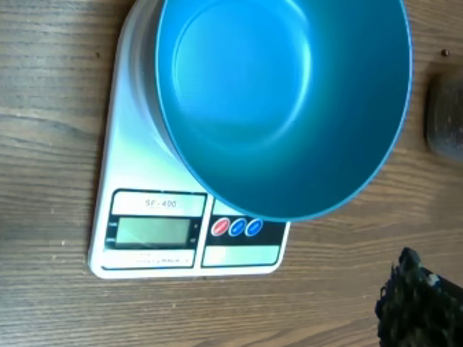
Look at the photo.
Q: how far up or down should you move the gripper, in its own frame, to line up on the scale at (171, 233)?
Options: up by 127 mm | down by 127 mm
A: down by 127 mm
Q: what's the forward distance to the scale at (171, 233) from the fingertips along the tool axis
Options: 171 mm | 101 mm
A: 171 mm
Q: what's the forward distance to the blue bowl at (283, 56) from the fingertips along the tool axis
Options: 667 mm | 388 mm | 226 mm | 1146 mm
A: 226 mm
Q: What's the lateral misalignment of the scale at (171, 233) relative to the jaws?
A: Left by 8 mm.
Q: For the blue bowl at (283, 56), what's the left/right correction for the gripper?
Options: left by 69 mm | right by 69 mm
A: right by 69 mm
